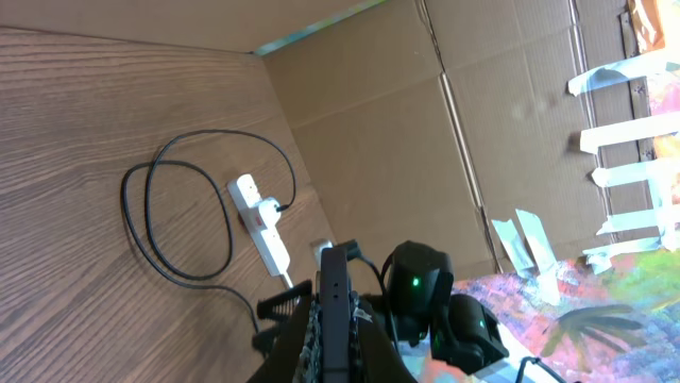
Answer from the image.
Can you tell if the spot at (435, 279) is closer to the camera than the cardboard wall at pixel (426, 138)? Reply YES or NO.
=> YES.
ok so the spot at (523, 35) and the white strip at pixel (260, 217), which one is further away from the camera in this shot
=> Probably the spot at (523, 35).
